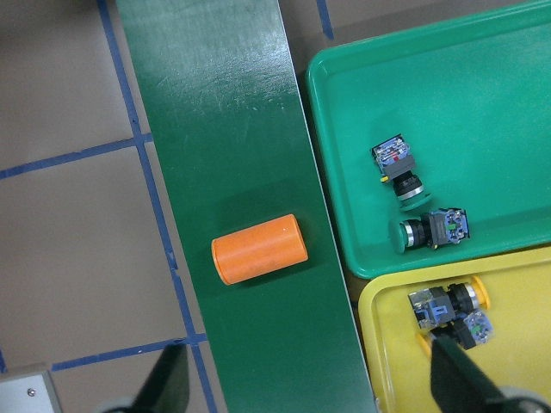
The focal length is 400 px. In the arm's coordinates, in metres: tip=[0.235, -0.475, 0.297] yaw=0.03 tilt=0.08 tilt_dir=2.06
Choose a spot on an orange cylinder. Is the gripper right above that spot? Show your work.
Orange cylinder: pixel (263, 249)
Where the gripper would land: (299, 259)
Offset right in the image: about -0.034 m
Offset up in the image: about 0.011 m
Image right, in the arm's axes = (cos(yaw), sin(yaw)) = (cos(0.03), sin(0.03)) = (1.000, 0.030)
Image up, in the arm's axes = (-sin(yaw), cos(yaw)) = (-0.030, 1.000)
Move = offset right * image right + offset up * image up = -0.034 * (1.000, 0.030) + 0.011 * (-0.030, 1.000) = (-0.034, 0.010) m
Goal = tip + move = (0.235, -0.475) + (-0.034, 0.010) = (0.201, -0.465) m
Length of the move = sqrt((-0.034)^2 + 0.010^2) = 0.035 m
Lined up (within 0.02 m)? 0.035 >= 0.02, so no
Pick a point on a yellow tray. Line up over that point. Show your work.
Yellow tray: pixel (515, 359)
Where the gripper would land: (299, 259)
Offset right in the image: about 0.250 m
Offset up in the image: about -0.140 m
Image right, in the arm's axes = (cos(yaw), sin(yaw)) = (cos(0.03), sin(0.03)) = (1.000, 0.030)
Image up, in the arm's axes = (-sin(yaw), cos(yaw)) = (-0.030, 1.000)
Move = offset right * image right + offset up * image up = 0.250 * (1.000, 0.030) + (-0.140) * (-0.030, 1.000) = (0.254, -0.133) m
Goal = tip + move = (0.235, -0.475) + (0.254, -0.133) = (0.489, -0.608) m
Length of the move = sqrt(0.254^2 + (-0.133)^2) = 0.287 m
Lined up already (within 0.02 m)? 0.287 >= 0.02, so no
